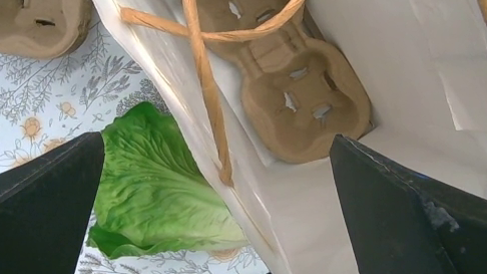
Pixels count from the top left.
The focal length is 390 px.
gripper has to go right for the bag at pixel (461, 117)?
Yes.

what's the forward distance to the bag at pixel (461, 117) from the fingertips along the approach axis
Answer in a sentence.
Projected onto the approach axis, the distance from the fingertips to the bag at pixel (461, 117) comes to 0.031 m.

